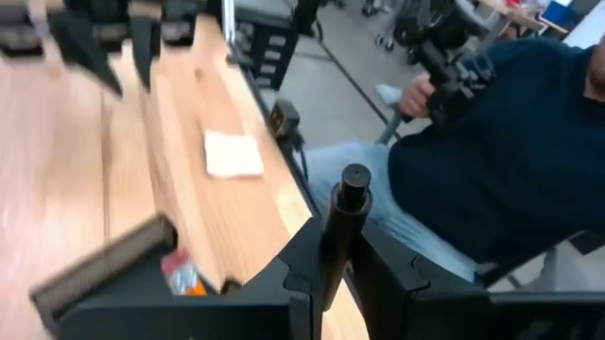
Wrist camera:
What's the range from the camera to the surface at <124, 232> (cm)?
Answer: 29.5 centimeters
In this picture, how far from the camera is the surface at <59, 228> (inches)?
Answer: 10.9 inches
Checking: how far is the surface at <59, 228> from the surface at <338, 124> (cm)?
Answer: 210.4 centimeters
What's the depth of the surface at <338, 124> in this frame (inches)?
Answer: 89.9 inches
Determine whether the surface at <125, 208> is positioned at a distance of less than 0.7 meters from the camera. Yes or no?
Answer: yes
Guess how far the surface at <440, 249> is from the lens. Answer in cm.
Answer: 71.9 centimeters
